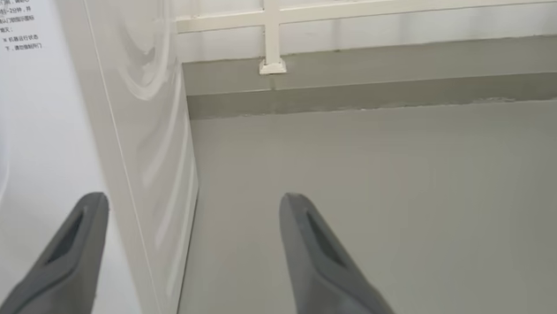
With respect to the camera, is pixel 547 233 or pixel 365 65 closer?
pixel 547 233

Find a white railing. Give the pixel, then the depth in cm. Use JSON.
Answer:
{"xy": [409, 3], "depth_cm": 113.4}

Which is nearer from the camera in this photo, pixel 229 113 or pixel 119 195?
pixel 119 195

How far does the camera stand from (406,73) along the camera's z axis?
3.793 feet

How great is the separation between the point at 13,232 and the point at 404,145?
0.821 m

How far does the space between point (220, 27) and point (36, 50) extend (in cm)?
86.7

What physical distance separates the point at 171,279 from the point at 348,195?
0.404m

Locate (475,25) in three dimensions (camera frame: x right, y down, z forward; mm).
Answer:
(518, -356, 1294)

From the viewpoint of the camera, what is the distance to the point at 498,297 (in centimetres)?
68.7

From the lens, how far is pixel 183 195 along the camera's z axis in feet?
2.352

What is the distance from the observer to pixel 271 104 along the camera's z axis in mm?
1138

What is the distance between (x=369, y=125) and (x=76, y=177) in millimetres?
835

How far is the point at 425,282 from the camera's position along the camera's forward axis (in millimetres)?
708

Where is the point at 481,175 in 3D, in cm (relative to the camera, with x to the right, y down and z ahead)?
(37.1, 3.3, 92.2)

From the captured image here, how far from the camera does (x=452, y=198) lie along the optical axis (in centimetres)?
87.0

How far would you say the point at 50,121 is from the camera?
0.322 meters

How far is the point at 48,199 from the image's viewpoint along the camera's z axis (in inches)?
14.36

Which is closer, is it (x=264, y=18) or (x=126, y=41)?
(x=126, y=41)
